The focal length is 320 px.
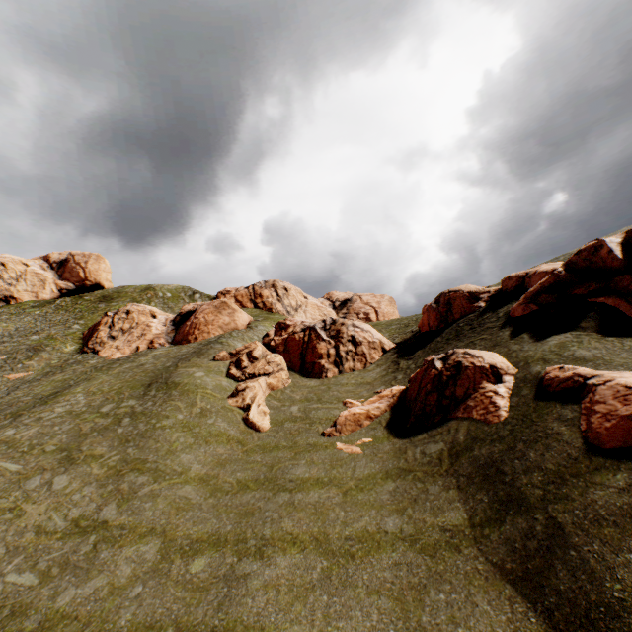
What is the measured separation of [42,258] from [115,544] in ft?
257

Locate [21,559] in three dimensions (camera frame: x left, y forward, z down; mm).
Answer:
(10851, 11633, 8961)

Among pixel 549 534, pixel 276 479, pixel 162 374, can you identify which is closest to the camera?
pixel 549 534

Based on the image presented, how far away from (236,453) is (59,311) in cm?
5657

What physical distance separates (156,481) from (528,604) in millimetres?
14679

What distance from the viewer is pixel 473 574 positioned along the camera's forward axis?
316 inches

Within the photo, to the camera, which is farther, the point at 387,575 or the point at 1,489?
the point at 1,489

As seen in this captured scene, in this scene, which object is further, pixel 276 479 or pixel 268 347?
pixel 268 347

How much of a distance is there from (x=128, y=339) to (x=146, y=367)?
1340 cm

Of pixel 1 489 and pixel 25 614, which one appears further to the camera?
pixel 1 489

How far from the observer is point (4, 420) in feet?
72.3

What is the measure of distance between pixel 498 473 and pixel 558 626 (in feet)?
13.9

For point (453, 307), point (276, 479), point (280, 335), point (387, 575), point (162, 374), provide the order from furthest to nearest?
point (280, 335) → point (453, 307) → point (162, 374) → point (276, 479) → point (387, 575)

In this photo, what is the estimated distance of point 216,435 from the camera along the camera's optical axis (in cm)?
1841

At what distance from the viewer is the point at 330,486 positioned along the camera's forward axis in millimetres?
13180

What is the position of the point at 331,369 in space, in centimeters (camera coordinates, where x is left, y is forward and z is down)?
(-139, 2873, 489)

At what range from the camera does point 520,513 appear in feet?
28.6

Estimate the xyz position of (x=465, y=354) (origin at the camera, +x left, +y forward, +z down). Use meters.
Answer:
(-7.68, 16.22, 1.95)

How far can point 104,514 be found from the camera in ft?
43.8

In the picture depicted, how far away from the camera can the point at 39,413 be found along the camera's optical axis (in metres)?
22.2

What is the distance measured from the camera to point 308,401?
2319 cm

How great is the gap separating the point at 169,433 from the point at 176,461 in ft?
8.65

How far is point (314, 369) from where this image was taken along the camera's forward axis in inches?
1141
